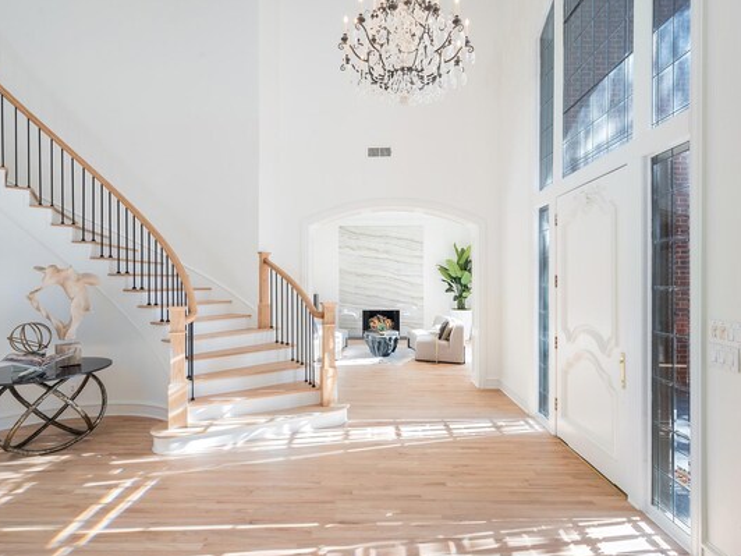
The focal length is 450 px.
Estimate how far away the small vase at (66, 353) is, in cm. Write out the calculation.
Opposite edges: (54, 353), (81, 353)
True size ≈ 24.5 cm
Size in pixels = 81 − 54 = 27 px
Depth = focal length × true size ÷ size in pixels = 450 × 24.5 ÷ 27 = 408.3 cm
